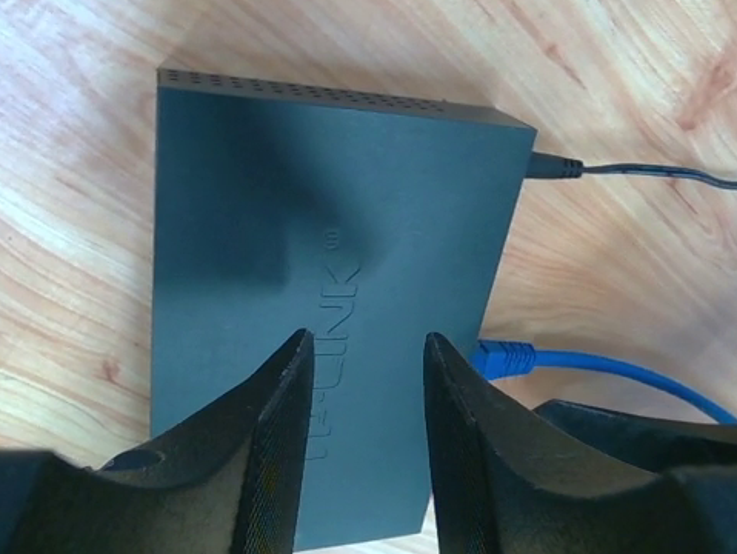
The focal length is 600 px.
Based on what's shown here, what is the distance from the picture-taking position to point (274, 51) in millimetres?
157

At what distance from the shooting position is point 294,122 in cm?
14.2

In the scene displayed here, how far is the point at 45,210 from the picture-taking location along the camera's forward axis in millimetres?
159

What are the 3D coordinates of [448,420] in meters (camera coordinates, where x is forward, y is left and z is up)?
(0.102, -0.014, -0.024)

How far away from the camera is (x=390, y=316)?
0.178 m

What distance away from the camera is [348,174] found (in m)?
0.152

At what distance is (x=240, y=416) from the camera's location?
0.093 m

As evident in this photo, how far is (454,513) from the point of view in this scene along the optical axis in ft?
0.313

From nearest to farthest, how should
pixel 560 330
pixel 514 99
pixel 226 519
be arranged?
pixel 226 519, pixel 514 99, pixel 560 330

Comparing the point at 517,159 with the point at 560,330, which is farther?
the point at 560,330

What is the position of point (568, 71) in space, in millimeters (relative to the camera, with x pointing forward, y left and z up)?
(186, -62, 64)

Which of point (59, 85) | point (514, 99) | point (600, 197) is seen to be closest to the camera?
point (59, 85)

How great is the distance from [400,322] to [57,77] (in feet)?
0.366

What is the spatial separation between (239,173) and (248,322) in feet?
0.140

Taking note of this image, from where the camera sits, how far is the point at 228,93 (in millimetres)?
136

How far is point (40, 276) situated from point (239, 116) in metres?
0.078

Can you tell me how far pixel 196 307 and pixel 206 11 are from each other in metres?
0.075

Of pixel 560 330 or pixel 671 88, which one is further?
pixel 560 330

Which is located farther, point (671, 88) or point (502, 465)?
point (671, 88)

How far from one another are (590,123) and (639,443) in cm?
11.8

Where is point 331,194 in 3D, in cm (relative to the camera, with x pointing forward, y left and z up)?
(15.3, 0.9, 2.1)

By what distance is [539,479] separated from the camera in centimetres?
6.7

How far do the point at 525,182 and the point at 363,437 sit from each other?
0.100m
